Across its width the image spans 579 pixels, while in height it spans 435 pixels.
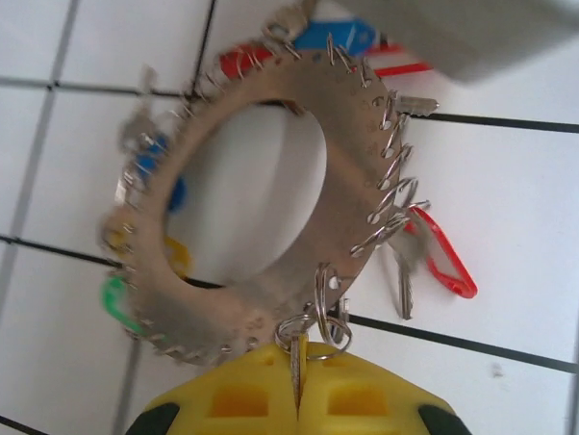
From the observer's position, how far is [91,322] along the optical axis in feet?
0.685

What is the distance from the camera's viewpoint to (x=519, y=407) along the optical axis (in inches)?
5.96

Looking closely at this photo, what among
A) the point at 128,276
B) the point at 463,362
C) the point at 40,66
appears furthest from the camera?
the point at 40,66

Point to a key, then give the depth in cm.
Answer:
(294, 354), 8.2 cm

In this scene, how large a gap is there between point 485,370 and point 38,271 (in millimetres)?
241

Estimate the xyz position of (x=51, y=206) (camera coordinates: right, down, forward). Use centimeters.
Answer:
(-14.2, -0.7, 22.7)

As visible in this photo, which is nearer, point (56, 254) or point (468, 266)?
point (468, 266)

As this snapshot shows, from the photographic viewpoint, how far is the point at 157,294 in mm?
178

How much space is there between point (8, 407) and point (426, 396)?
0.249 metres

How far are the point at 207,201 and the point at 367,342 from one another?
106 millimetres

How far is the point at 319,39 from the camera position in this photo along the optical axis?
19.2 cm

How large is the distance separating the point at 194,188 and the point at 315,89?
0.085m

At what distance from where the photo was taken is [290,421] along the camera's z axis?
0.060m

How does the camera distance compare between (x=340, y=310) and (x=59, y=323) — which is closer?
(x=340, y=310)

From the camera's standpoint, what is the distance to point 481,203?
0.547 feet

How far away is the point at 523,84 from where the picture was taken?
0.556ft

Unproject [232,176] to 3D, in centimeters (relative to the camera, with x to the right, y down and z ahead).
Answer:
(-3.0, -2.1, 19.9)

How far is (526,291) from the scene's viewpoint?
0.157m
